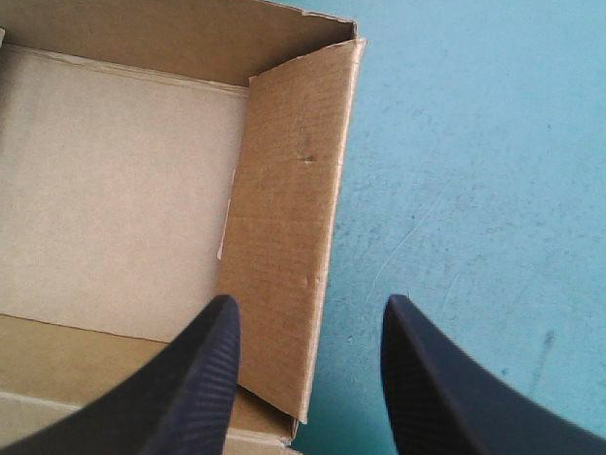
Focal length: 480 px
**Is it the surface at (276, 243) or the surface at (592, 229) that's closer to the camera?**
The surface at (276, 243).

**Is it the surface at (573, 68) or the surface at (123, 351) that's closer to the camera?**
The surface at (123, 351).

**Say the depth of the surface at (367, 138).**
33.0cm.

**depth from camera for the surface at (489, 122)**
33.4cm.

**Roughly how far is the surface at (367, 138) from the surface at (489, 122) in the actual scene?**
8.6cm.

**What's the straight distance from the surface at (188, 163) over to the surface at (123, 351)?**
12.5cm.

